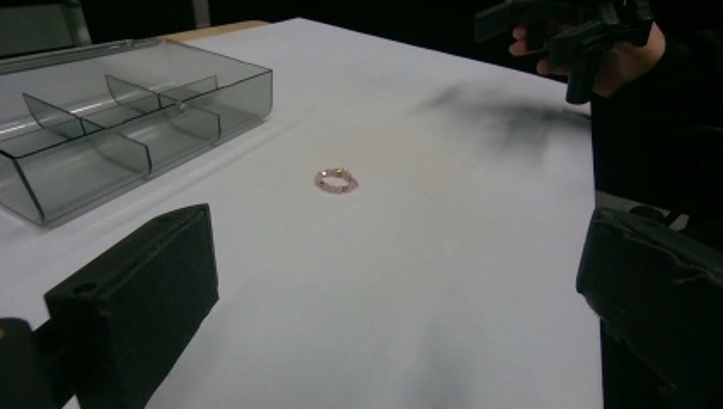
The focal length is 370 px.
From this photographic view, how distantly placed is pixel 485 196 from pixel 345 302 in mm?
146

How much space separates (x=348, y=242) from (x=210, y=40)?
1.392 ft

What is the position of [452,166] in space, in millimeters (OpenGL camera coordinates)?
(75, 32, -303)

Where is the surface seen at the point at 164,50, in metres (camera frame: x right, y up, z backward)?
(-0.179, 0.141, -0.334)

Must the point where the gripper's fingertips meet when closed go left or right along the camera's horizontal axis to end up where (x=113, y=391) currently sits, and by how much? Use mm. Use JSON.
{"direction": "left", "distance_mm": 50}

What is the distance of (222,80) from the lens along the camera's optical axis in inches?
12.72

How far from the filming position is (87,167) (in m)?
0.19

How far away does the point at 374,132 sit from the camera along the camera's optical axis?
33.6cm

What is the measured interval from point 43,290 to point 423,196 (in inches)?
8.49

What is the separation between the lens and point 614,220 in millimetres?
71

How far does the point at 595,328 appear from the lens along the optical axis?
0.621 ft

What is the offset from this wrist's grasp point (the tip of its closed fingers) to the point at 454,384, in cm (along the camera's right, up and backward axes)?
(2.9, -6.8, -4.1)

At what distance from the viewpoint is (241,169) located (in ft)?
0.86

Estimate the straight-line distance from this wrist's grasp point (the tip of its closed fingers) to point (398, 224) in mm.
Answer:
123

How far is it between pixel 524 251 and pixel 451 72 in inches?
13.79

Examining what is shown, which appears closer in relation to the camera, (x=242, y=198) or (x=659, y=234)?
(x=659, y=234)

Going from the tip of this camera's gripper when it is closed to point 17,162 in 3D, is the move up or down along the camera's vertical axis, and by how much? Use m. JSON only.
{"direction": "up", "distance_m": 0.026}

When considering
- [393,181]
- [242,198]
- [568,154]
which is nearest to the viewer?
[242,198]

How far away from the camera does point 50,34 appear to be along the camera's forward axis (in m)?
1.34

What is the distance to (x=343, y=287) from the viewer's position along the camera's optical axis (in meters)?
0.19

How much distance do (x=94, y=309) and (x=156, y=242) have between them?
1.7 cm

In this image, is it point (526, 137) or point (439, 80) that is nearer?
point (526, 137)

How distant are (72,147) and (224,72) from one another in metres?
0.16

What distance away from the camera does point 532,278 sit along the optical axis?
0.21 metres

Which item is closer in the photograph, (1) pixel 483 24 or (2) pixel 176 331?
(2) pixel 176 331

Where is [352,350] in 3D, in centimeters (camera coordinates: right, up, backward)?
(-0.4, -6.4, -16.1)

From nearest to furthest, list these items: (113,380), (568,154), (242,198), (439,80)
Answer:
(113,380) < (242,198) < (568,154) < (439,80)
